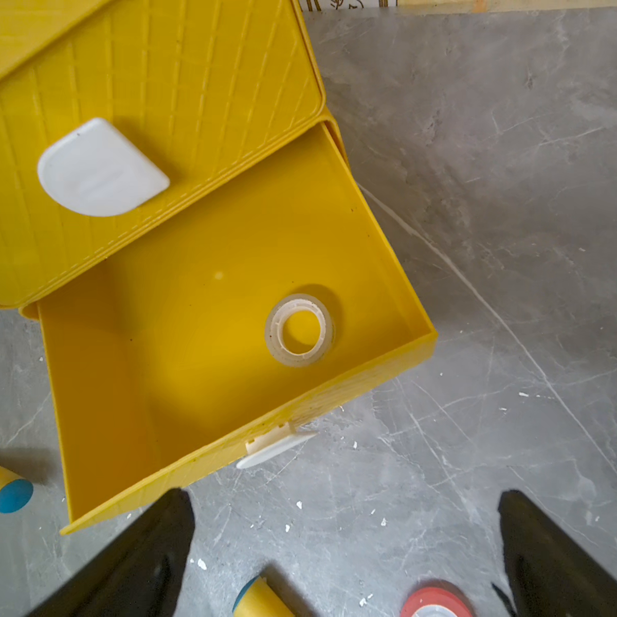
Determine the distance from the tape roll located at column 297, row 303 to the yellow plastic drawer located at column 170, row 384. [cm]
Approximately 9.9 centimetres

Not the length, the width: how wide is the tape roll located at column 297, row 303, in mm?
Approximately 41 millimetres

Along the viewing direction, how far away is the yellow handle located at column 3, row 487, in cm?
Approximately 28.5 centimetres

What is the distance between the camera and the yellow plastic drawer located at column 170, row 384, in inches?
Approximately 8.9 inches

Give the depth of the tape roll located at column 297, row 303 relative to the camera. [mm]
Approximately 210 millimetres

